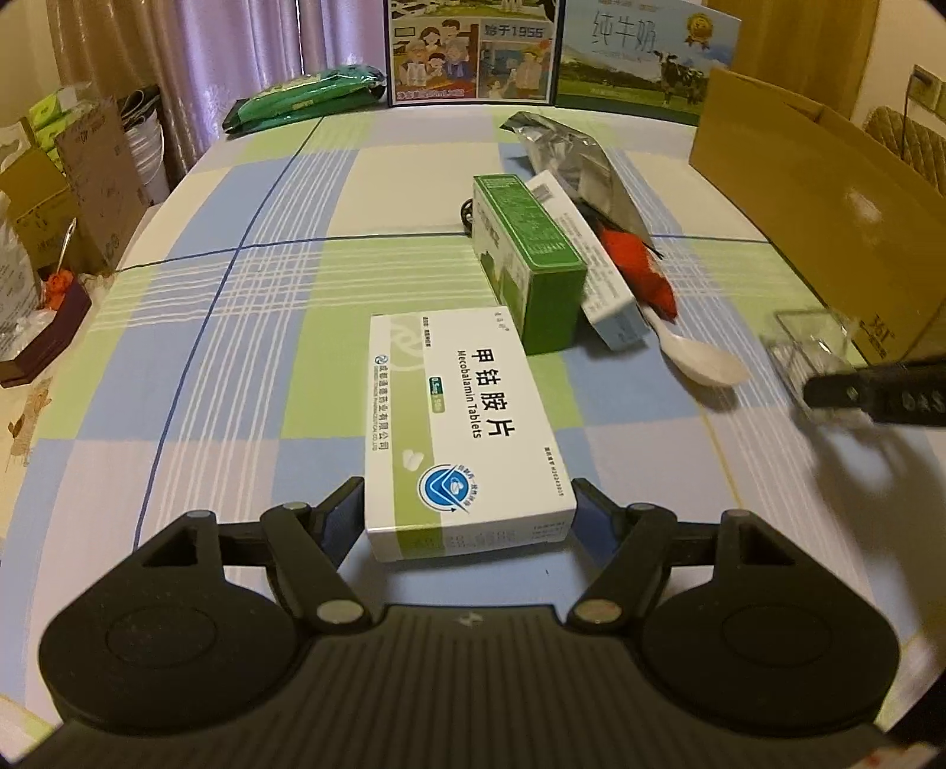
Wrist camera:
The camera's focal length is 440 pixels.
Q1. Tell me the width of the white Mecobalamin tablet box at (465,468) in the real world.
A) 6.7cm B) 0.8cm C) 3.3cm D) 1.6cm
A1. A

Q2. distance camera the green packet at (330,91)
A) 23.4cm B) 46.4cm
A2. B

